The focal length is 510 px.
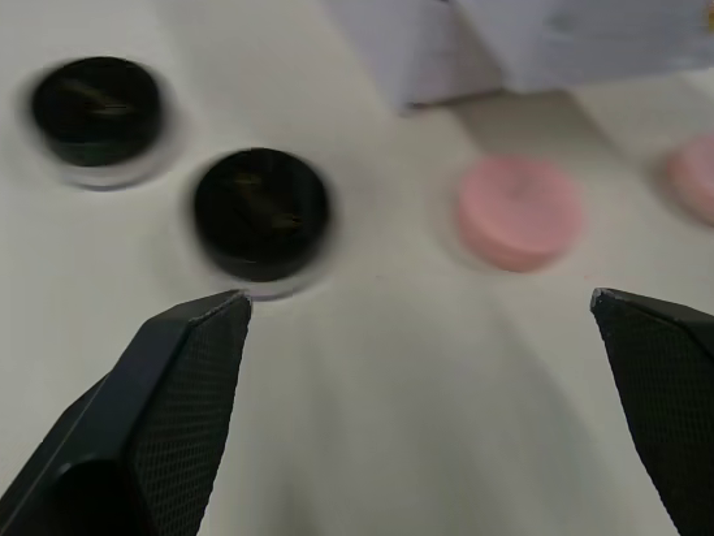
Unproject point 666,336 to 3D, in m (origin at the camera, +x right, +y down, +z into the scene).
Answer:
(0.047, 0.010, 0.076)

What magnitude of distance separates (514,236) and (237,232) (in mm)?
104

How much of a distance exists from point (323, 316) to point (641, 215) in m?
0.155

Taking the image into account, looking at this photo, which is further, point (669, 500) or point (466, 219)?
point (466, 219)

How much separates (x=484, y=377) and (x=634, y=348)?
0.311 feet

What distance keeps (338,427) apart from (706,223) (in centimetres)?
19.5

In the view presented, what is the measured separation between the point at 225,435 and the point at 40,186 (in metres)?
0.167

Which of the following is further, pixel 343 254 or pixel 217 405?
pixel 343 254

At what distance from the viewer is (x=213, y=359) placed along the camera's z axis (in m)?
0.082

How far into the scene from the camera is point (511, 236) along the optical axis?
0.196 m

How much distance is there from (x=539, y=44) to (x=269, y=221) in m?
0.102

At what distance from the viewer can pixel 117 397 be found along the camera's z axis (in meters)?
0.062

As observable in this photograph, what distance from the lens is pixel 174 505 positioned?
0.217ft

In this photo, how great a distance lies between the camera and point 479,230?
0.649ft

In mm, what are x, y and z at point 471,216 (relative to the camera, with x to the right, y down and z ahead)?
(45, -20, 198)

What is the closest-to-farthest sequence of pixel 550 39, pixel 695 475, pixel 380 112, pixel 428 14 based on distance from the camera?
pixel 695 475 < pixel 550 39 < pixel 428 14 < pixel 380 112

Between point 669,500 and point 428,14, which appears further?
point 428,14

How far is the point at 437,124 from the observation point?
245 millimetres

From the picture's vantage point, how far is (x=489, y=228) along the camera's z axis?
196mm

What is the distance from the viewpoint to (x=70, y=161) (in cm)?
18.9

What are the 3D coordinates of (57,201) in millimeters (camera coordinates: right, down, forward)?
(-117, -26, 202)

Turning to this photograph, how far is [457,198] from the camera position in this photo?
8.74 inches

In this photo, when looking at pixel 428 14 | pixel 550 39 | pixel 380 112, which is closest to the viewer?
pixel 550 39
